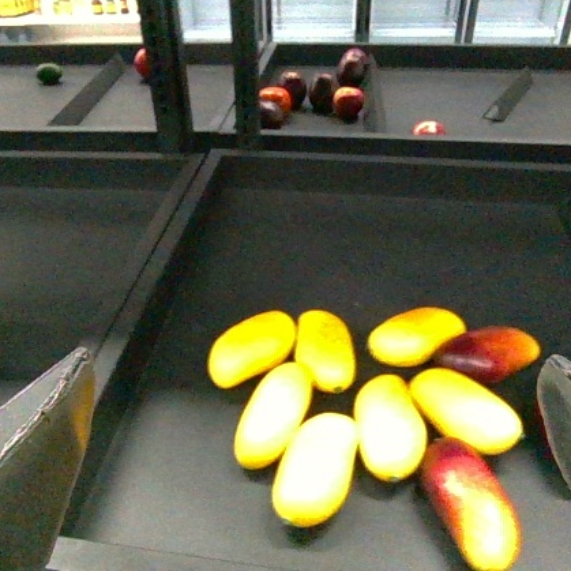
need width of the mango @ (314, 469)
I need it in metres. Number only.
0.067
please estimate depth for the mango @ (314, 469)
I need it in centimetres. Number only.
48.4
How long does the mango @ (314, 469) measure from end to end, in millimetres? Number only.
111
